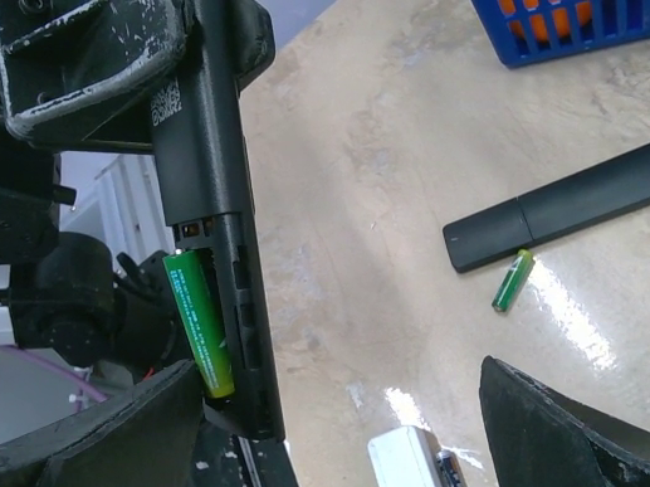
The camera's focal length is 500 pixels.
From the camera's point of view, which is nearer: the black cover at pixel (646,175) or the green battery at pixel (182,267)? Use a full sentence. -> Between the black cover at pixel (646,175) and the green battery at pixel (182,267), the one more in the foreground is the green battery.
